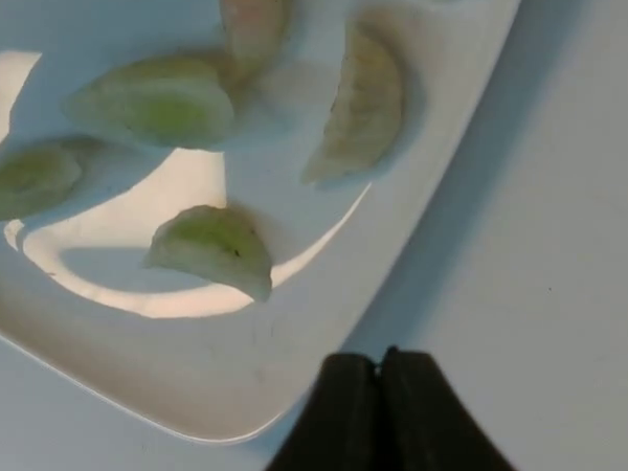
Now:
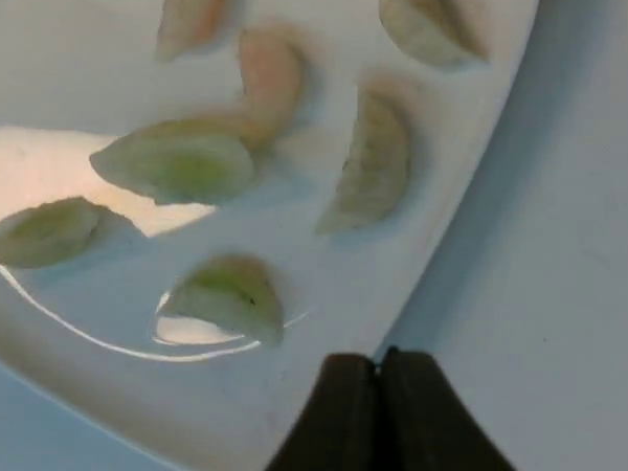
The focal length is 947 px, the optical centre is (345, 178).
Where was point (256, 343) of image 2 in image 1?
[243, 297]
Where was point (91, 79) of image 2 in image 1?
[61, 14]
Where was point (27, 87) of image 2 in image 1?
out of view
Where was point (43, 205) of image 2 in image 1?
[16, 153]
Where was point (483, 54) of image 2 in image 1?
out of view
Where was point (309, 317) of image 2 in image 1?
[298, 269]
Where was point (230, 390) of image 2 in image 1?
[217, 347]
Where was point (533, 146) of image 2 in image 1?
[537, 82]
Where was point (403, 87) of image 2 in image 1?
[396, 19]
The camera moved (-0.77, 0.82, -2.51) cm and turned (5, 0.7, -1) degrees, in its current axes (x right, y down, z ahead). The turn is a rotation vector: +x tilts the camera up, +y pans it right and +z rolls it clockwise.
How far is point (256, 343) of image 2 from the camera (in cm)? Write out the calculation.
Same point in image 1: (243, 297)
Lens distortion: small
Corrected for the turn = (243, 297) rotated by (-5, -0.7, 1) degrees = (227, 380)
Shift in y = 380 - 343 = 37 px
Pixels from centre = 380 - 178 = 202 px
Depth = (focal length * move down - pixels from centre * move ahead) / shift = (947 * 0.82 - 202 * (-2.51)) / 37 = (776.54 - (-507.02)) / 37 = 1283.56 / 37 = 34.7 cm
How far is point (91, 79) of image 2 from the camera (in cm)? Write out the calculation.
Same point in image 1: (61, 14)
Lens distortion: small
Corrected for the turn = (61, 14) rotated by (-5, -0.7, 1) degrees = (54, 93)
Shift in x = 54 - 91 = -37 px
Pixels from centre = 54 - 345 = -291 px
Depth = (focal length * move right - pixels from centre * move ahead) / shift = (947 * (-0.77) - (-291) * (-2.51)) / (-37) = (-729.19 - 730.41) / (-37) = -1459.6 / (-37) = 39.4 cm
